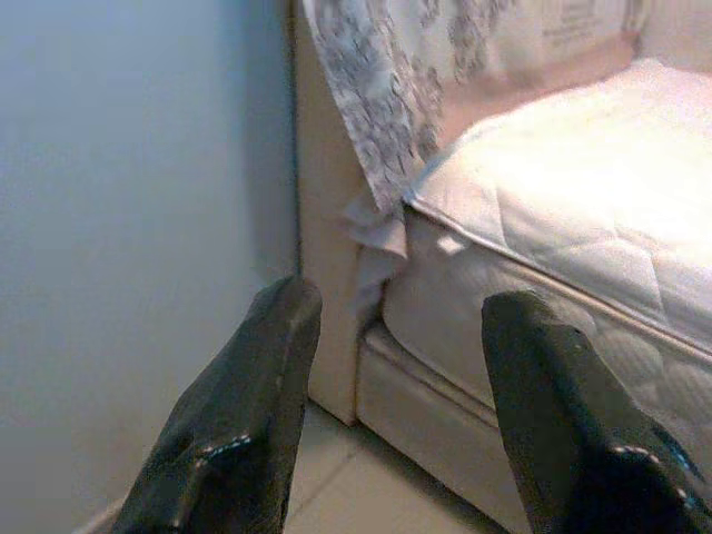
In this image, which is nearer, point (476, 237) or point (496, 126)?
point (476, 237)

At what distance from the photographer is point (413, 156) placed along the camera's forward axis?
582mm

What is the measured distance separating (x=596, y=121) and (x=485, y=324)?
83.8 cm

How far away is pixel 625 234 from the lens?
19.50 inches

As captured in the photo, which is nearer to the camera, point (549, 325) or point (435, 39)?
point (549, 325)

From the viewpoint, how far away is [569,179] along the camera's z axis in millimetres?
572

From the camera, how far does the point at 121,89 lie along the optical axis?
483mm

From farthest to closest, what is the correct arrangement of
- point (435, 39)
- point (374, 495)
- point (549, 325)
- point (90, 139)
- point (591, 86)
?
point (591, 86) → point (374, 495) → point (435, 39) → point (90, 139) → point (549, 325)

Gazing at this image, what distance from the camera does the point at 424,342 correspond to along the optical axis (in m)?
0.680

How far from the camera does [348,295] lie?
68.4 centimetres

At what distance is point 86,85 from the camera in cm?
45.5

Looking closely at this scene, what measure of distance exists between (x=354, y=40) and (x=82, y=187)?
0.335 m

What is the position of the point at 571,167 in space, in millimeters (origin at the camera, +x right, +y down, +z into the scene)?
(283, -135, 603)

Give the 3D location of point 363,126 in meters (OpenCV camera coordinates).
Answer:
(0.005, -0.161, 0.512)

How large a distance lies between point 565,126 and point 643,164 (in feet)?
0.559

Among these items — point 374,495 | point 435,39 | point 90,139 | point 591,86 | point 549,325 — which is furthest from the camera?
point 591,86

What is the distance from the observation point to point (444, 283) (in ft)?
2.002

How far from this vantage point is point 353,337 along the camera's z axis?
0.745 m

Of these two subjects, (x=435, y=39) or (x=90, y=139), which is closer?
(x=90, y=139)

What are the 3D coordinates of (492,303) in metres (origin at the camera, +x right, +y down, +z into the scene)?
(0.029, 0.008, 0.098)

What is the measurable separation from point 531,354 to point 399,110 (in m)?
0.510

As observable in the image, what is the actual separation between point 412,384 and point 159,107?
536 mm

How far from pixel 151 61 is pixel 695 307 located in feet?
2.062
